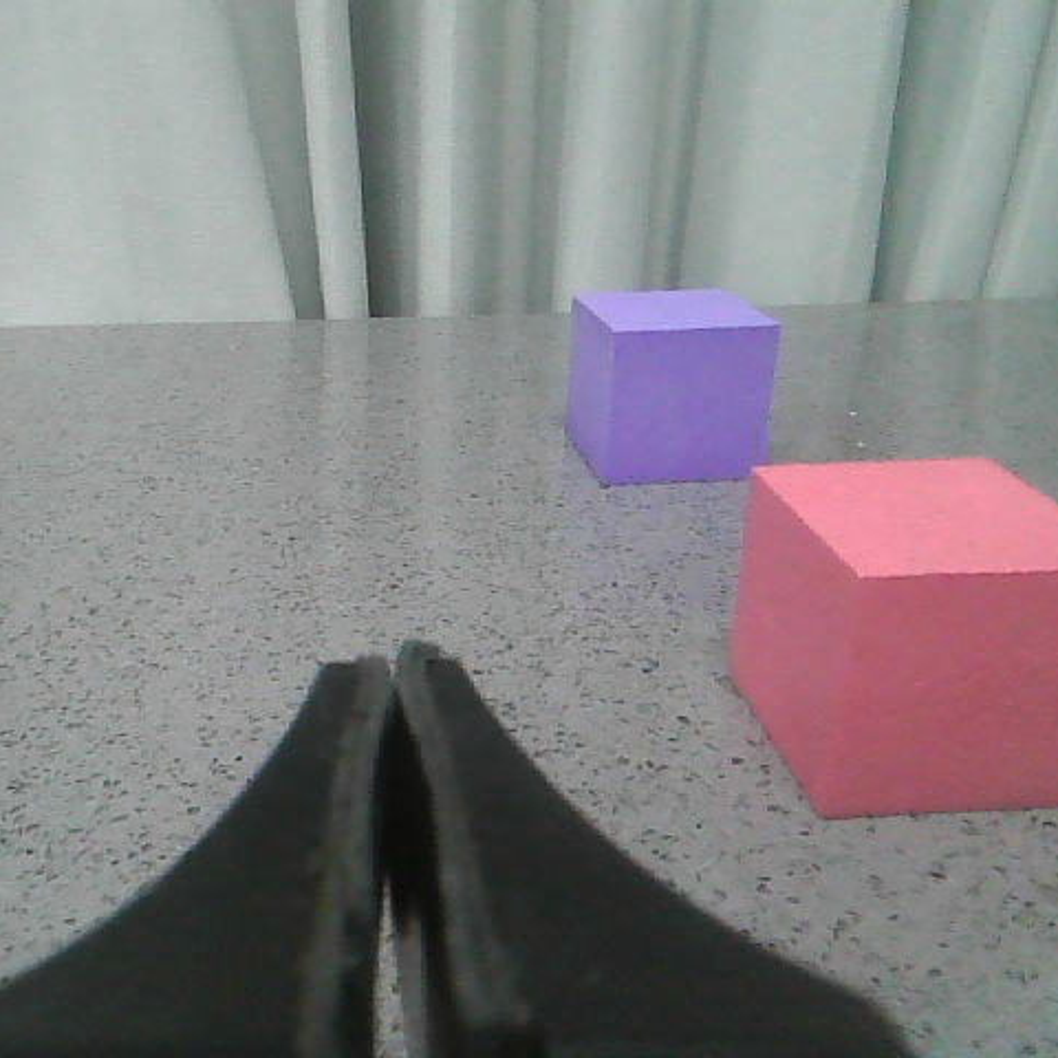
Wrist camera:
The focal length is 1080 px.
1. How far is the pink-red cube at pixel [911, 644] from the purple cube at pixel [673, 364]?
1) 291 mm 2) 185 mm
2
